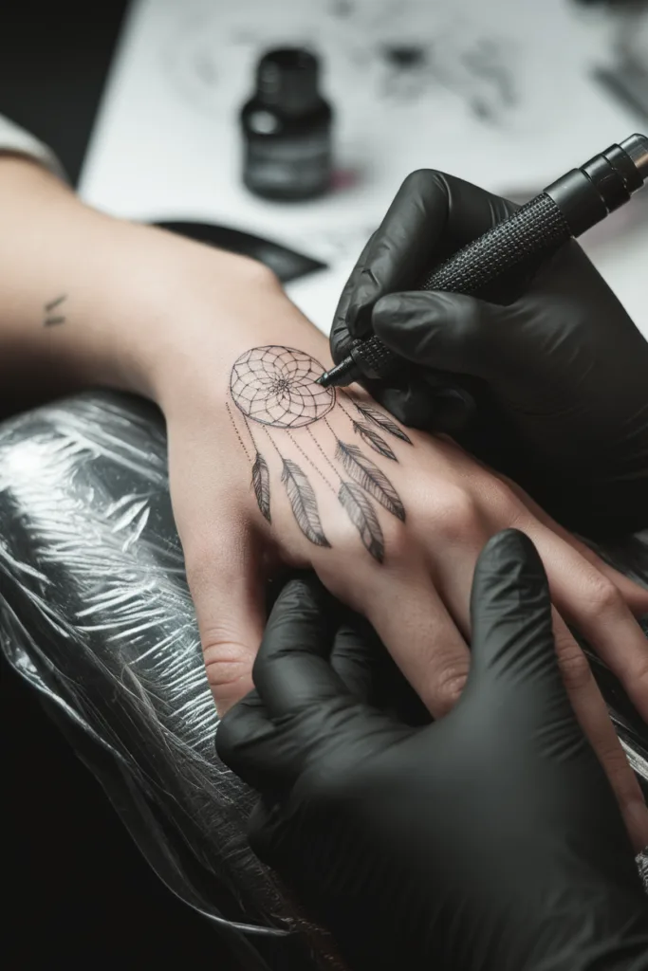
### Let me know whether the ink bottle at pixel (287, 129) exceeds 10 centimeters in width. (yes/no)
no

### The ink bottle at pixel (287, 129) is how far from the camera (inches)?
about 25.4 inches

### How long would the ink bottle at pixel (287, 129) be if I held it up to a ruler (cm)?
about 7.5 centimeters

